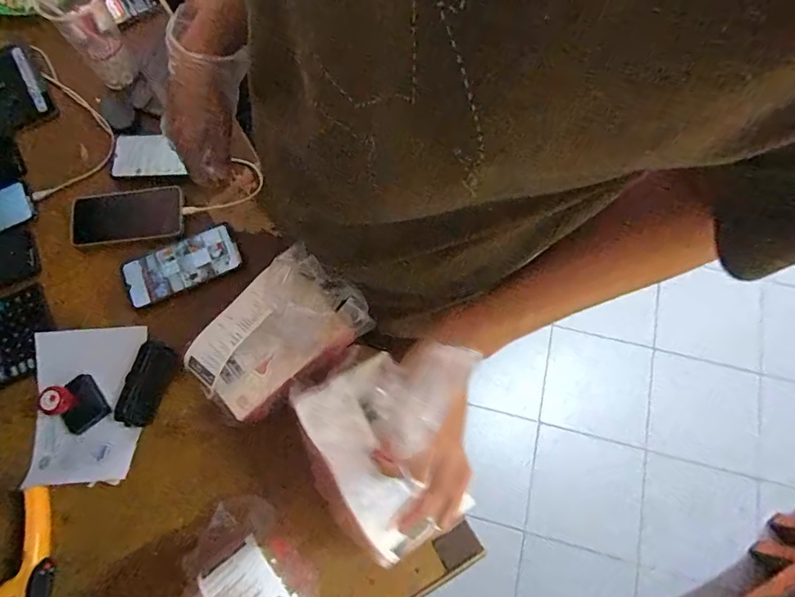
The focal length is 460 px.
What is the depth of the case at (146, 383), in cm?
62.7
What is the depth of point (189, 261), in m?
0.675
